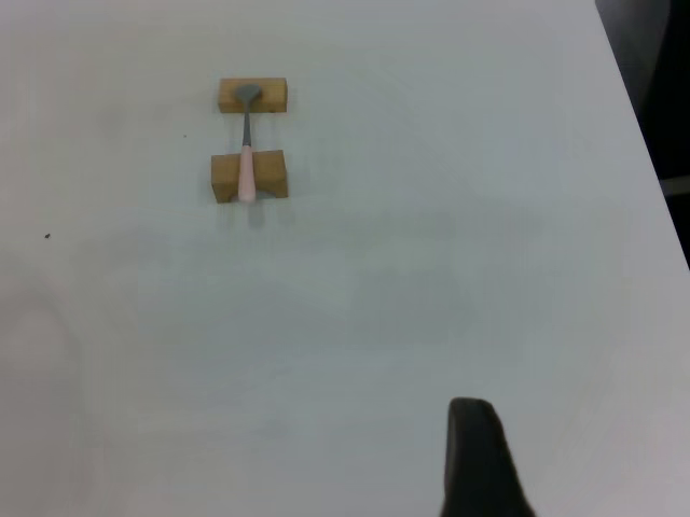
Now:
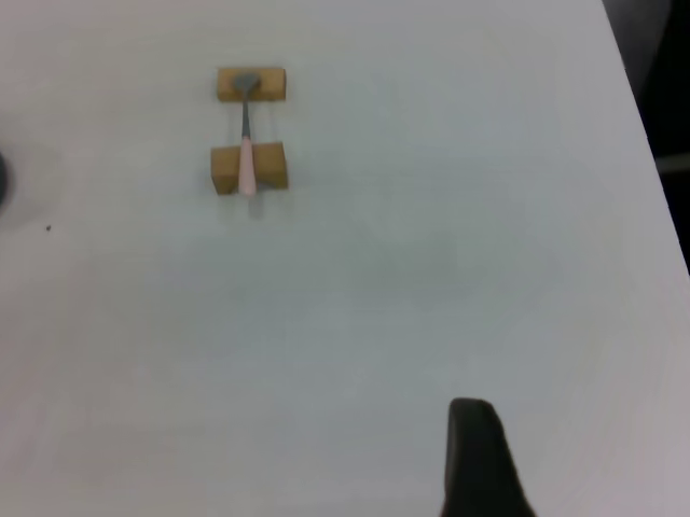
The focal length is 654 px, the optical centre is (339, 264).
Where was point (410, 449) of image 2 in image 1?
[413, 460]
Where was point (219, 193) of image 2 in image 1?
[219, 201]
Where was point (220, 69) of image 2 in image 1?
[222, 79]
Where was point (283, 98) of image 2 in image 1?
[284, 110]
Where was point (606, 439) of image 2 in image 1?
[618, 451]
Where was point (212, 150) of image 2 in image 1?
[213, 158]
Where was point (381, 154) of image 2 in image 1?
[382, 163]
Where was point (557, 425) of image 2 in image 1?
[567, 436]
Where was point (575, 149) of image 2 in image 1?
[578, 159]
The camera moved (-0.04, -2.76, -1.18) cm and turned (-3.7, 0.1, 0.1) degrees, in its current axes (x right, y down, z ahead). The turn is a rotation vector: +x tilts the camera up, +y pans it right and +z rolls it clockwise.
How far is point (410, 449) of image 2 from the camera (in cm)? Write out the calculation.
Match in image 1: (413, 460)
Lens distortion: small
Corrected for the turn = (413, 460) rotated by (3.7, -0.1, -0.1) degrees = (411, 415)
Disparity in y = 415 − 449 = -34 px
Pixels from centre = 415 − 264 = 151 px
Depth = (focal length × move down − pixels from centre × move ahead) / disparity = (654 × (-2.76) − 151 × (-1.18)) / (-34) = (-1805.04 − (-178.18)) / (-34) = -1626.86 / (-34) = 47.8 cm
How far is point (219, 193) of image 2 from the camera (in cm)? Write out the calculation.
Match in image 1: (219, 201)
Lens distortion: small
Corrected for the turn = (219, 201) rotated by (3.7, -0.1, -0.1) degrees = (217, 158)
Disparity in y = 158 − 193 = -35 px
Pixels from centre = 158 − 264 = -106 px
Depth = (focal length × move down − pixels from centre × move ahead) / disparity = (654 × (-2.76) − (-106) × (-1.18)) / (-35) = (-1805.04 − 125.08) / (-35) = -1930.12 / (-35) = 55.1 cm
